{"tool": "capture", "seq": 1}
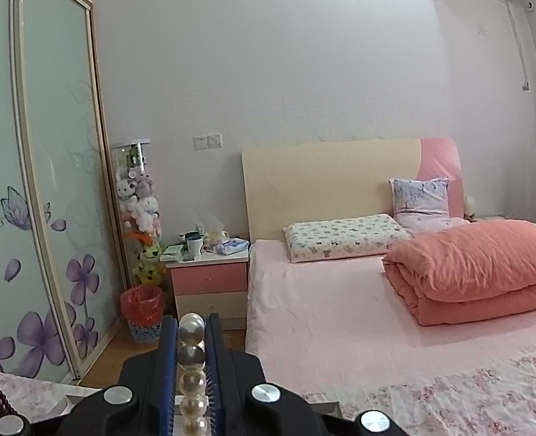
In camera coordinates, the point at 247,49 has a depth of two hundred ten centimetres.
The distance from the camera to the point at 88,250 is one hundred eighty-three centimetres.
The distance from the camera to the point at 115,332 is two hundred three centimetres.
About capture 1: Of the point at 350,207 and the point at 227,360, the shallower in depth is the point at 227,360.
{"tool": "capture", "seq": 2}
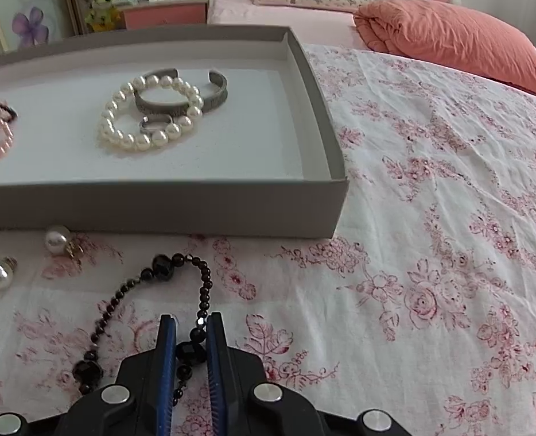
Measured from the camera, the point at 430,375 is twelve centimetres away.
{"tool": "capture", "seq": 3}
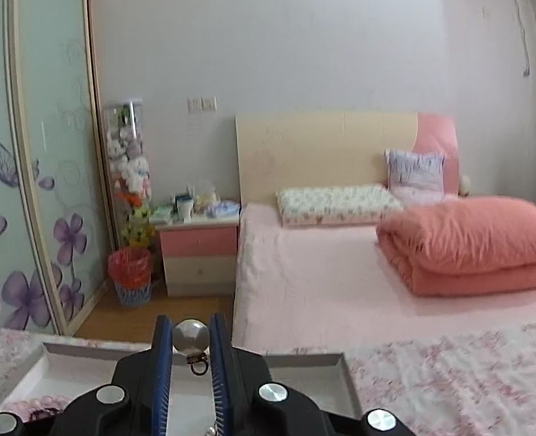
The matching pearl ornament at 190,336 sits eleven centimetres from the camera.
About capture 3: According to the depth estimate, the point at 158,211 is two hundred six centimetres from the camera.
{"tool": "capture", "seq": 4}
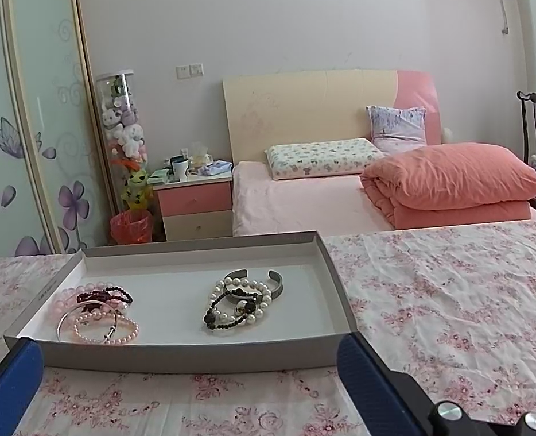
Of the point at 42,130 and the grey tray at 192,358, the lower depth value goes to the grey tray at 192,358.
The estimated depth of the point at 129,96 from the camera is two hundred two centimetres.
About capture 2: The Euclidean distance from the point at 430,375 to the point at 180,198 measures twelve centimetres.
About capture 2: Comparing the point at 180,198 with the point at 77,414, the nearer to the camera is the point at 77,414.
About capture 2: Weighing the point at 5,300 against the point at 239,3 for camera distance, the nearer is the point at 5,300.
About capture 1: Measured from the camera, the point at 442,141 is two hundred eighteen centimetres away.
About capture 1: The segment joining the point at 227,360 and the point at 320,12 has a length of two hundred forty-seven centimetres.
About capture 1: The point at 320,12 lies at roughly two hundred eight centimetres from the camera.
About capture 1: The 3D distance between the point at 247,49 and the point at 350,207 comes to one hundred nineteen centimetres.
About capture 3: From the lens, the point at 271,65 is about two hundred seven centimetres away.
